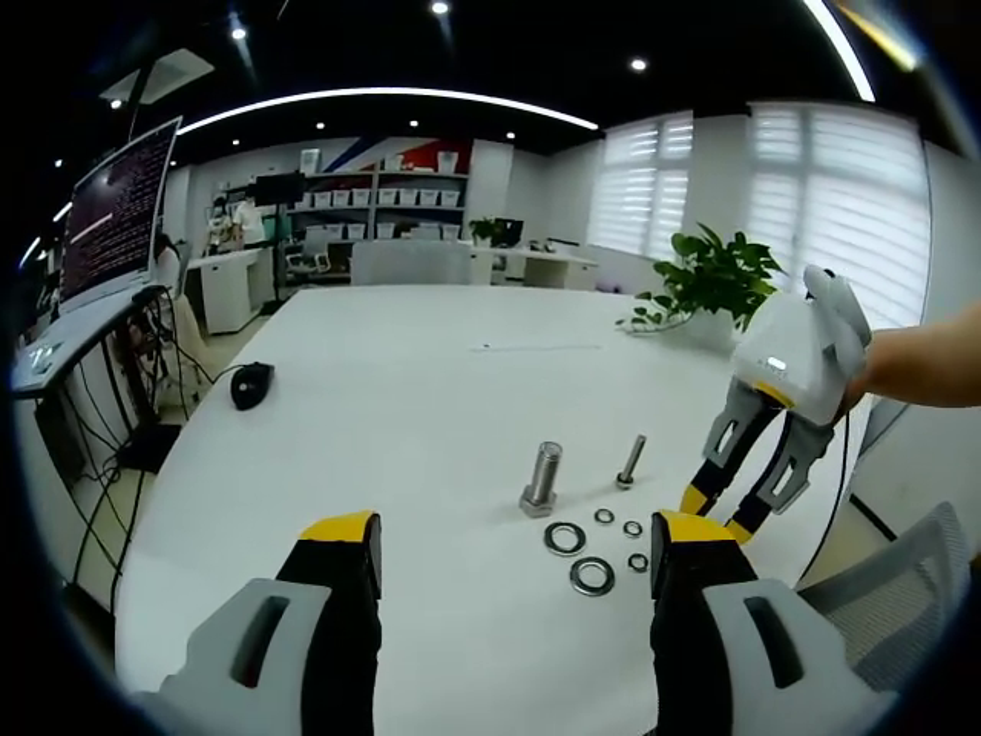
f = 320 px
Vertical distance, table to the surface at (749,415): 138 millimetres.
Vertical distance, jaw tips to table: 115 millimetres.
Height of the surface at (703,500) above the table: 74 millimetres.
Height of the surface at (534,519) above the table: 0 millimetres.
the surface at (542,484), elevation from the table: 33 millimetres.
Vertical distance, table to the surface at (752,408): 143 millimetres.
